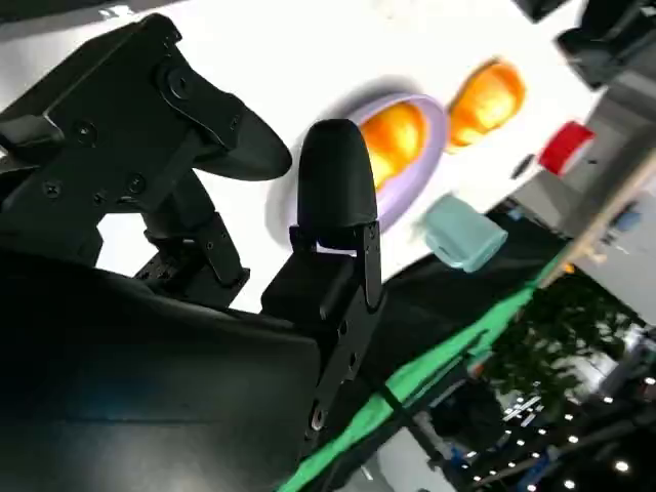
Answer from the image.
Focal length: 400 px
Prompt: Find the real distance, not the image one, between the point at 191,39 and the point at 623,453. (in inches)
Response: Around 229.1 inches.

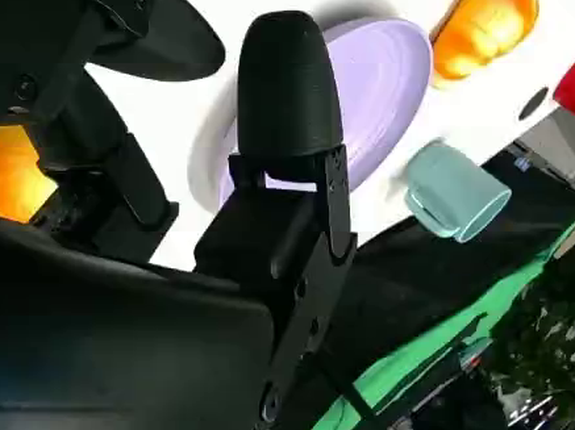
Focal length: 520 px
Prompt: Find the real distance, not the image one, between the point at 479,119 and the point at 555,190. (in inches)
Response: Around 28.5 inches.

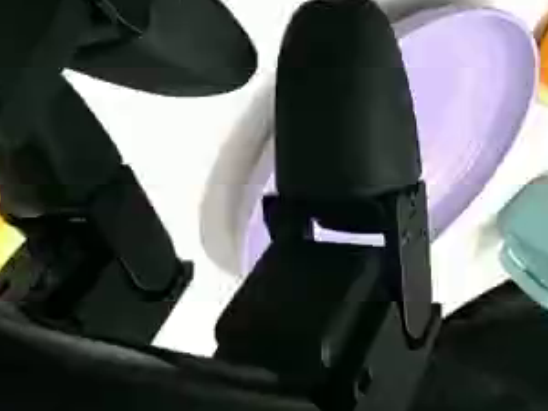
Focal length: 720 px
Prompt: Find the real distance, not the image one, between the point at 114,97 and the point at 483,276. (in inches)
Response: Around 17.9 inches.

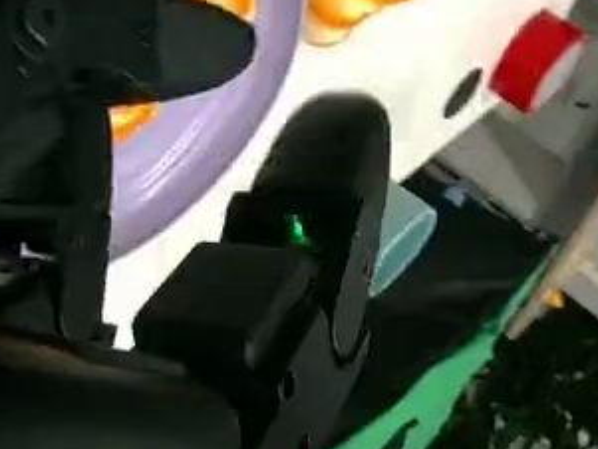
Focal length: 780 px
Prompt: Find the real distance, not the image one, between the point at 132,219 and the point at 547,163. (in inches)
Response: Around 83.3 inches.

